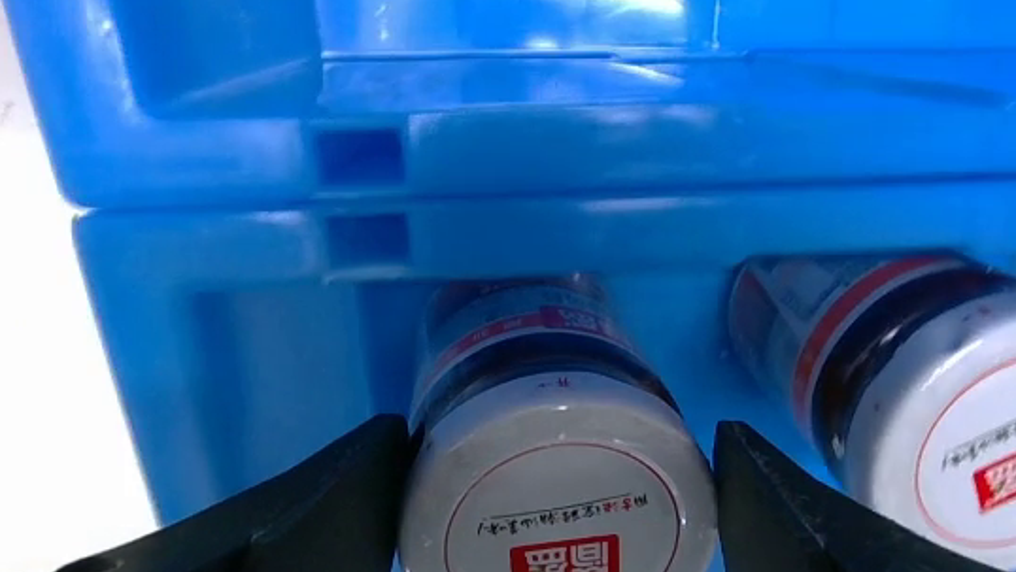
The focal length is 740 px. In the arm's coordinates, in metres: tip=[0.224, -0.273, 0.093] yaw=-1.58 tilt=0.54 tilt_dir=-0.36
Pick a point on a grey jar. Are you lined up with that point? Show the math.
Grey jar: pixel (561, 537)
Where the gripper would land: (559, 435)
Error right in the image ≈ -0.004 m
Error up in the image ≈ -0.002 m
Image right, in the arm's axes = (cos(yaw), sin(yaw)) = (cos(-1.58), sin(-1.58)) = (-0.009, -1.000)
Image up, in the arm's axes = (-sin(yaw), cos(yaw)) = (1.000, -0.009)
Move = error right * image right + error up * image up = -0.004 * (-0.009, -1.000) + (-0.002) * (1.000, -0.009) = (-0.002, 0.004) m
Goal = tip + move = (0.224, -0.273) + (-0.002, 0.004) = (0.222, -0.269) m
Length of the move = sqrt((-0.002)^2 + 0.004^2) = 0.004 m
Lined up (within 0.02 m)? 0.004 < 0.02, so yes
